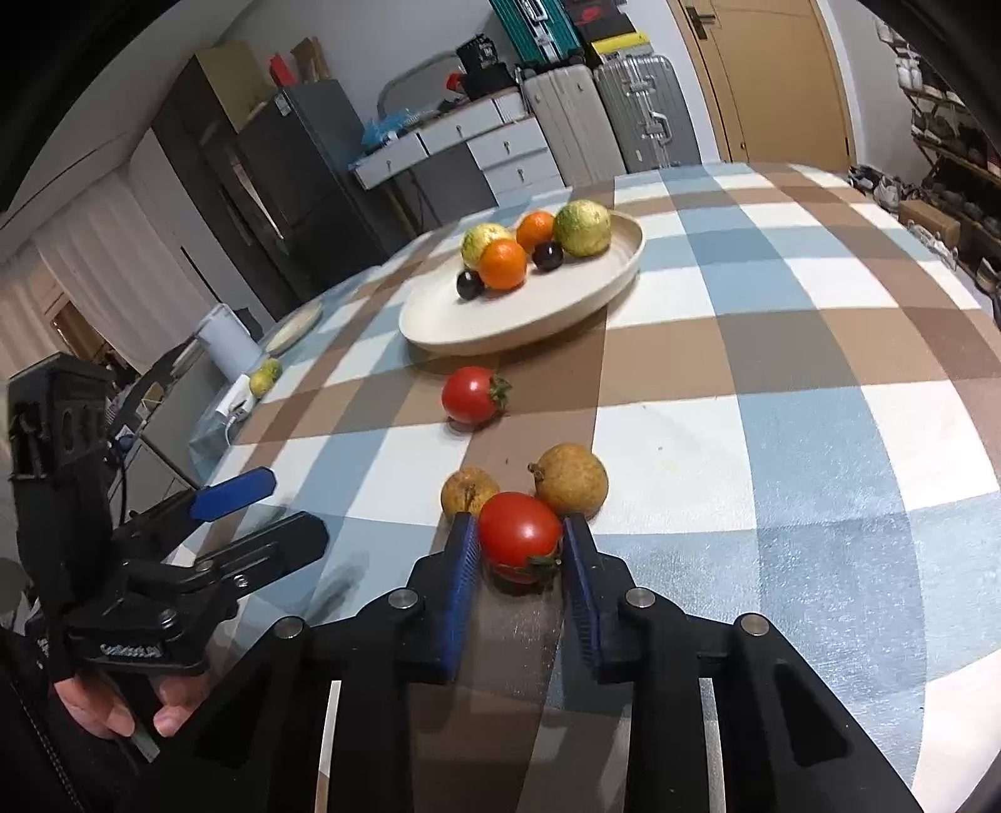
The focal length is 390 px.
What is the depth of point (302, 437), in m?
0.28
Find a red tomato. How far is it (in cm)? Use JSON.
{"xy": [519, 529], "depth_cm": 11.3}
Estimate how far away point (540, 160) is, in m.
1.42
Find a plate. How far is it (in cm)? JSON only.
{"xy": [436, 320], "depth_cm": 30.0}
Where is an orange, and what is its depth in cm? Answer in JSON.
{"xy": [502, 261], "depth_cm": 26.5}
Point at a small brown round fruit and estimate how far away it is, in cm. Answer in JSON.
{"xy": [571, 478], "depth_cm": 12.7}
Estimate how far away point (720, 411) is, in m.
0.15
